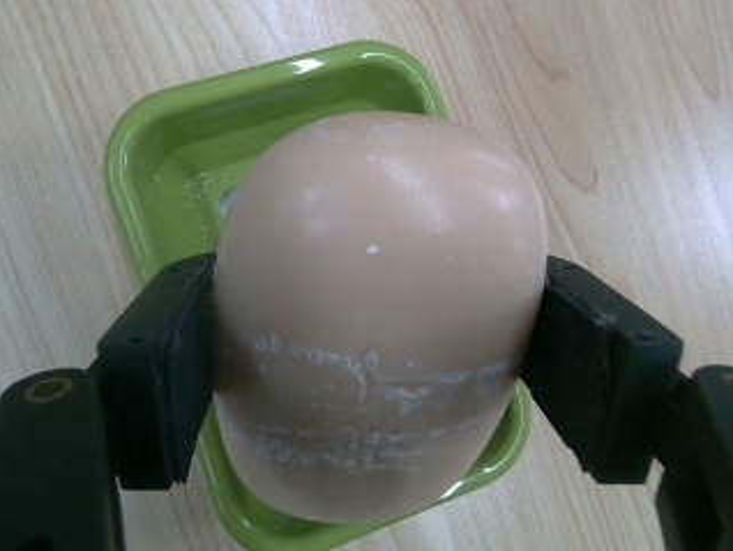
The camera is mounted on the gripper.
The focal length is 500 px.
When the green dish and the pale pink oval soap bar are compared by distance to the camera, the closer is the pale pink oval soap bar.
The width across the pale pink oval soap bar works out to 54 mm.
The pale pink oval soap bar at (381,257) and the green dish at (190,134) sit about 89 mm from each other.
